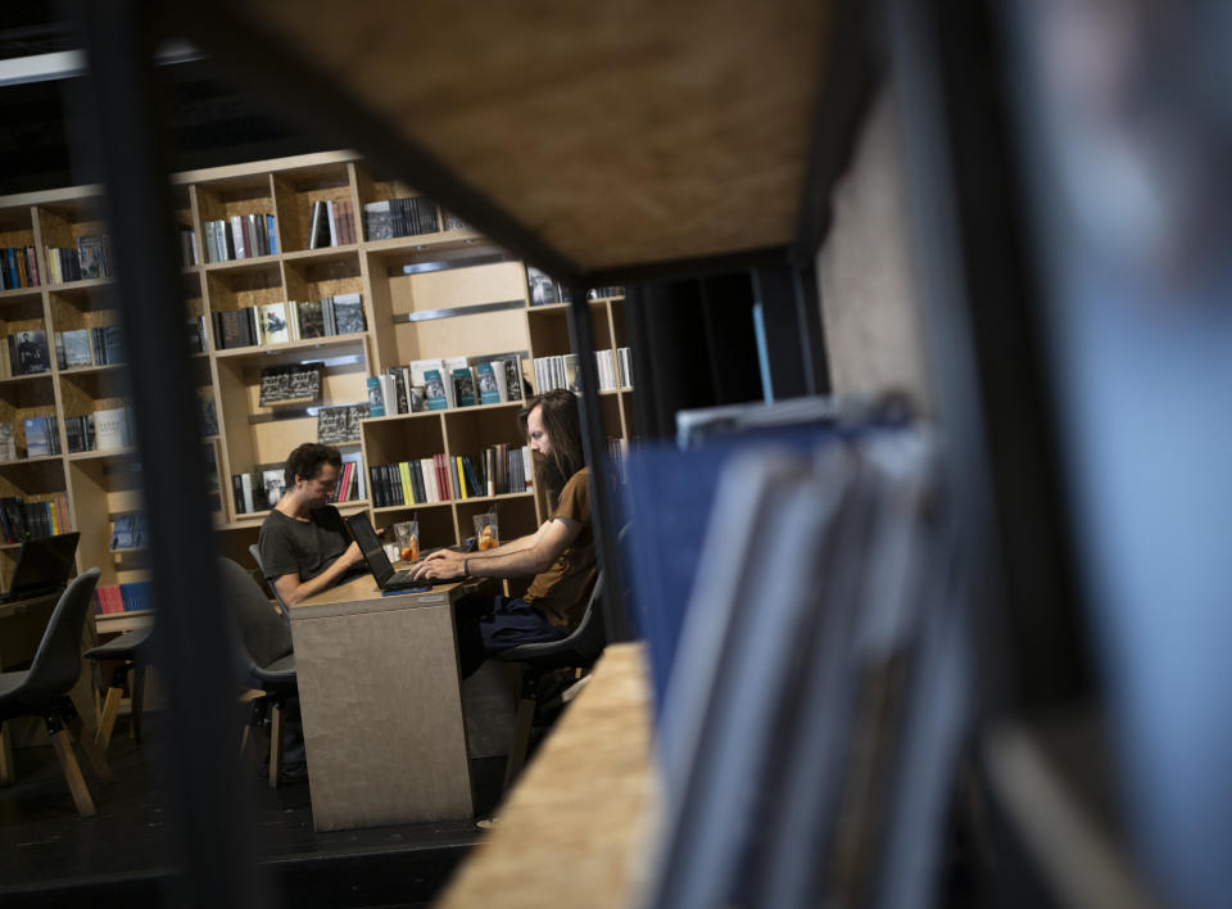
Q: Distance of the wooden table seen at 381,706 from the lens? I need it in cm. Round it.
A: 466cm
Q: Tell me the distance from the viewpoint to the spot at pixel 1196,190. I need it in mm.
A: 1865mm
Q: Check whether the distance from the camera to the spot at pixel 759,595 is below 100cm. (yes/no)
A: no
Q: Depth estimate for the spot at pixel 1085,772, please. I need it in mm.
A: 1930mm
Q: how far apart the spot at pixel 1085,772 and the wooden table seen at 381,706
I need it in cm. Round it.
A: 306cm
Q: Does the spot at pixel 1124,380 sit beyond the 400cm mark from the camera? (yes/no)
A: no
